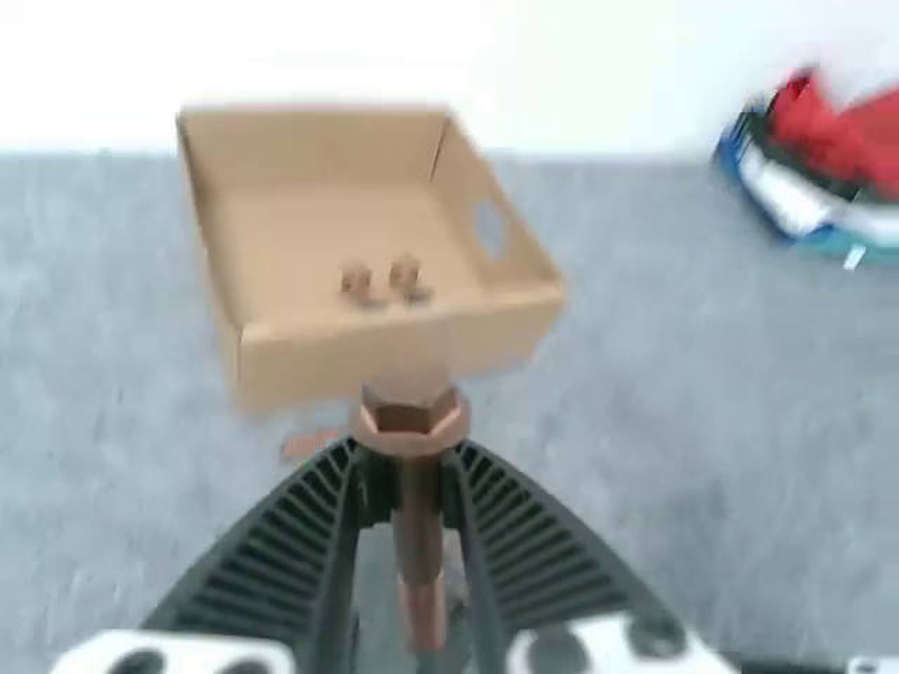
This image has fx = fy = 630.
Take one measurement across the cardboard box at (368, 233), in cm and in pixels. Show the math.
Actual span: about 20.1 cm
Opposite edges: (205, 264), (512, 207)
Span in pixels = sqrt((512 - 205)^2 + (264 - 207)^2) = 312 px
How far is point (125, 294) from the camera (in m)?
0.37
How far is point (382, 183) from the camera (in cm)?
49.6
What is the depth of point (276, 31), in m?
0.44
